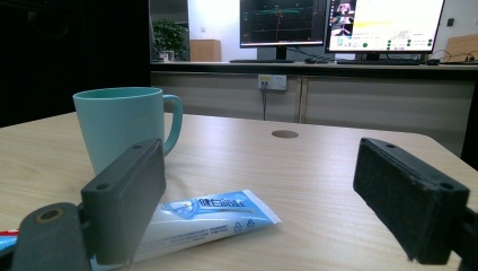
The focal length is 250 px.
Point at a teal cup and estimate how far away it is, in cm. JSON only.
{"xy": [120, 112], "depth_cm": 22.6}
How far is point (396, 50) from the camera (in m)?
1.465
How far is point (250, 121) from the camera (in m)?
0.535
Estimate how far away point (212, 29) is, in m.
2.724
